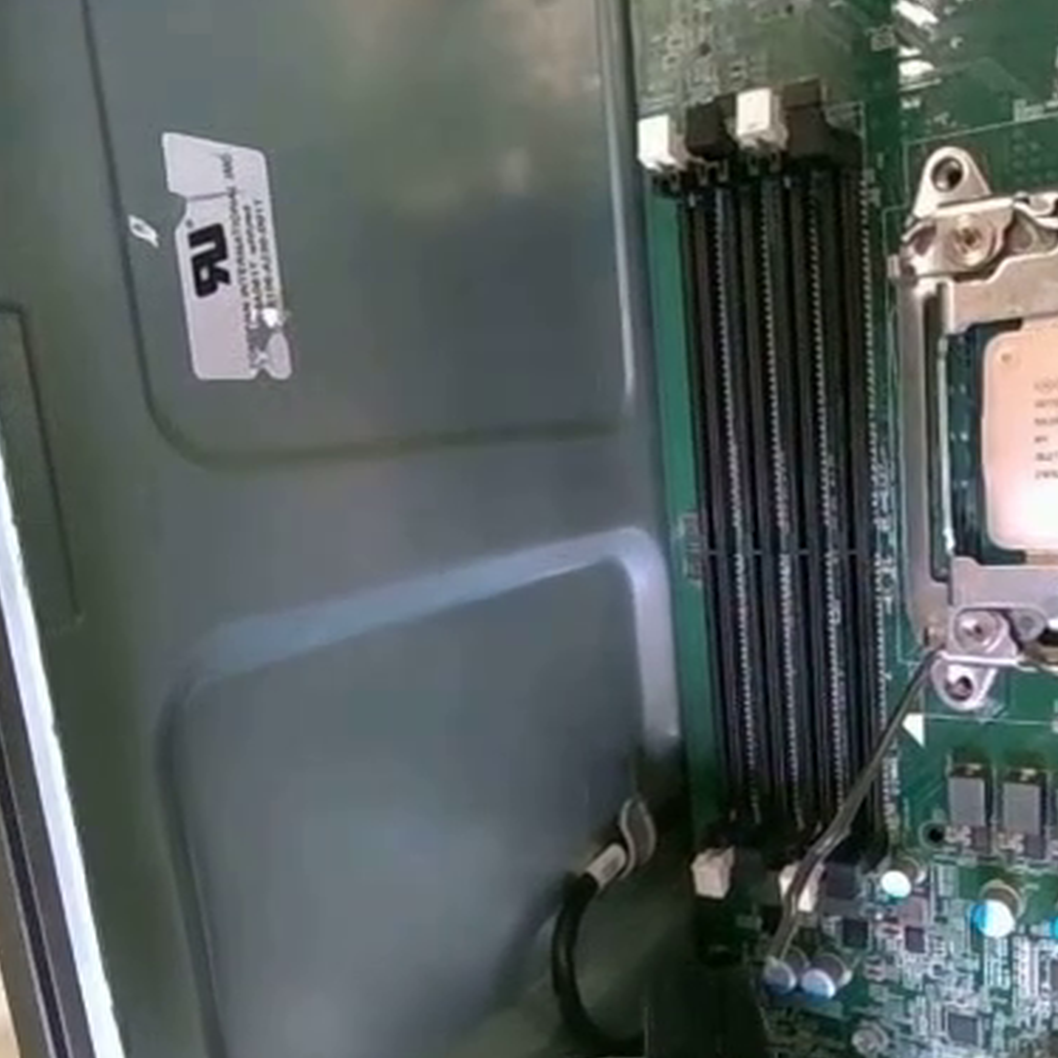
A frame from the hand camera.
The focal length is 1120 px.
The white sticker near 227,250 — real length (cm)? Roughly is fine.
The longest measurement of the white sticker near 227,250 is around 3 cm.
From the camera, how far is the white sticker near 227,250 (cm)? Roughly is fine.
The depth of the white sticker near 227,250 is 15 cm.
